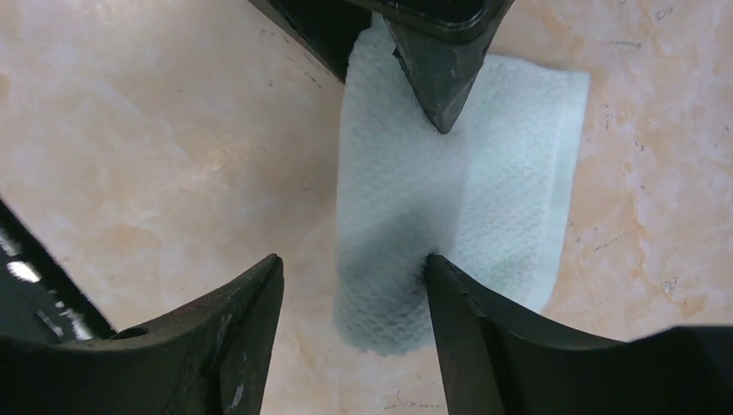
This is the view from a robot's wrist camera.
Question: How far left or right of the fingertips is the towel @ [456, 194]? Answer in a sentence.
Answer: Lining my fingers up with the towel @ [456, 194] takes a sideways move of 0.044 m to the right.

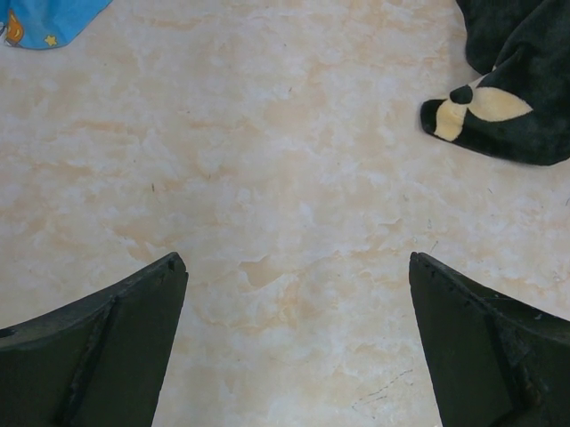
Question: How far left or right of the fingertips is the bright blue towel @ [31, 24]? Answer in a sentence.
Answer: Lining my fingers up with the bright blue towel @ [31, 24] takes a sideways move of 0.270 m to the left.

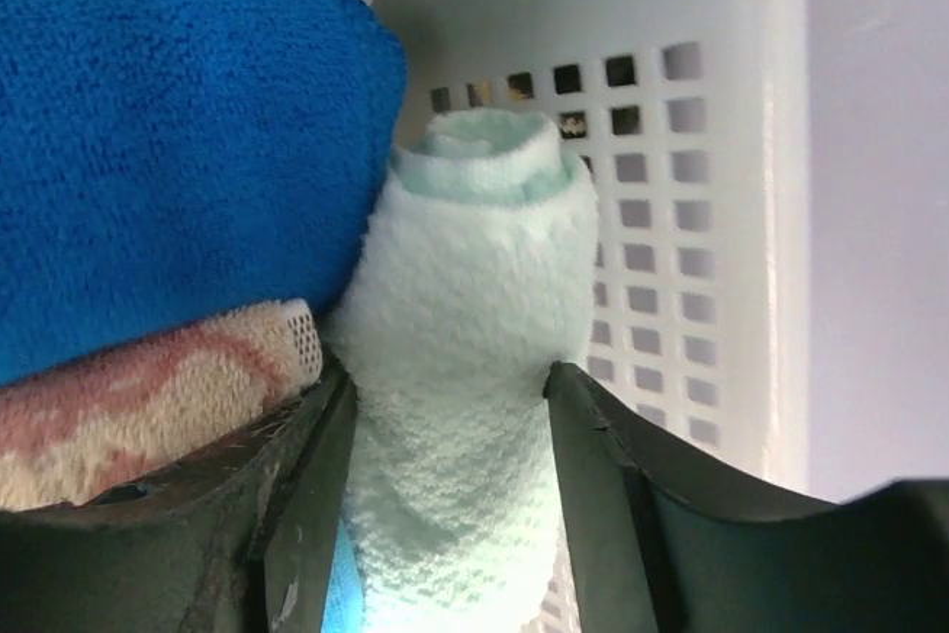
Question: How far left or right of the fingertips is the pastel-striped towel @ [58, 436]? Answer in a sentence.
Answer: Lining my fingers up with the pastel-striped towel @ [58, 436] takes a sideways move of 0.058 m to the left.

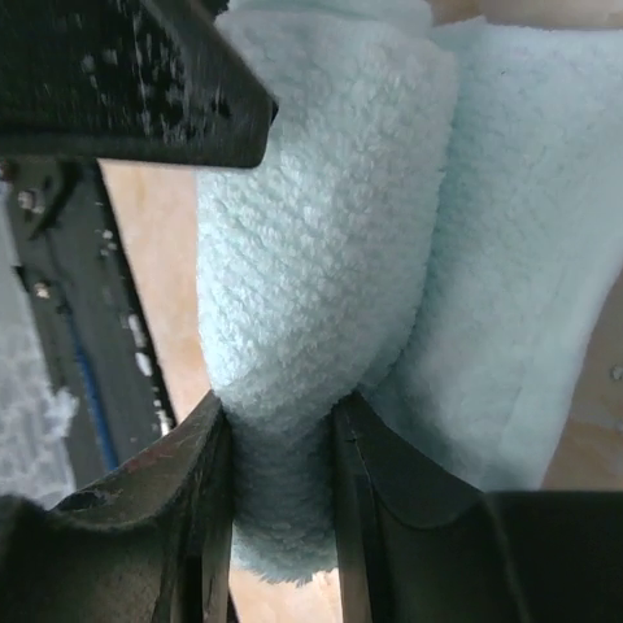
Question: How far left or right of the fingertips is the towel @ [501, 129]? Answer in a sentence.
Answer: Lining my fingers up with the towel @ [501, 129] takes a sideways move of 0.042 m to the right.

